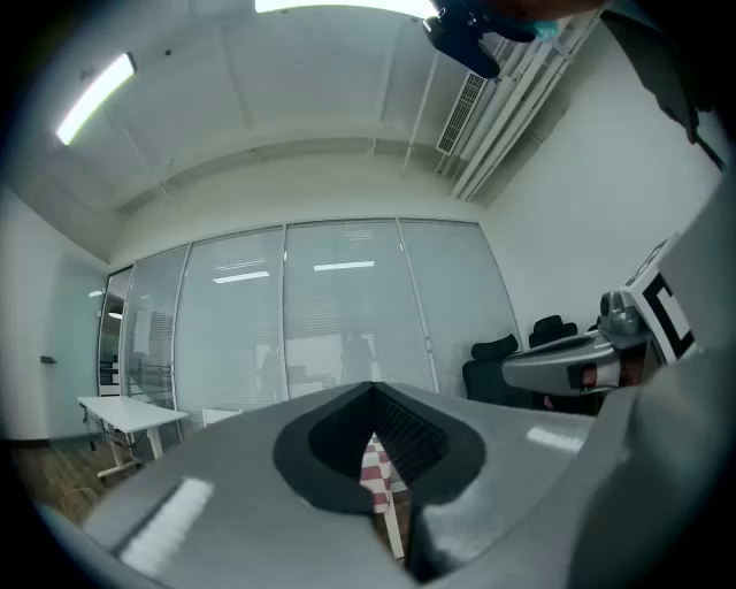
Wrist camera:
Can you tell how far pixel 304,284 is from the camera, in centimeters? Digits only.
127.4
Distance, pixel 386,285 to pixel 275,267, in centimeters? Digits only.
90.8
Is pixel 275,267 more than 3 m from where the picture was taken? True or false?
False.
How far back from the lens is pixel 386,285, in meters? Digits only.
1.359
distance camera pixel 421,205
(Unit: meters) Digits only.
1.692
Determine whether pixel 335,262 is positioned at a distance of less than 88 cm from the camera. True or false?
False.
